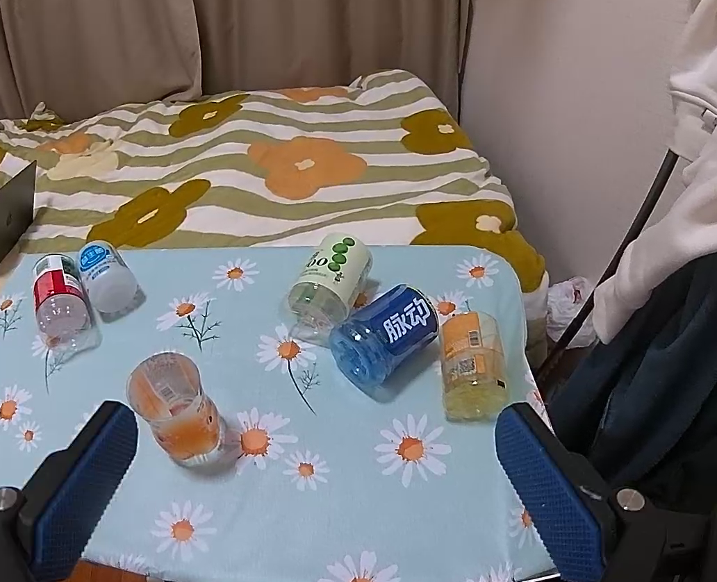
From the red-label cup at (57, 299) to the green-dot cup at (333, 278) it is 11.9 inches.
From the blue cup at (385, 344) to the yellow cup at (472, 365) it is 3.0 inches.
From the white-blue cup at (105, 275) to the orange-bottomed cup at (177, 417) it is 8.9 inches.
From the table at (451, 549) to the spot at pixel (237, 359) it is 10.6 inches.
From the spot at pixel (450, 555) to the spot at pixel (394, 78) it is 56.6 inches.
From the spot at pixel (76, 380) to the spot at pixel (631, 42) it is 38.6 inches.
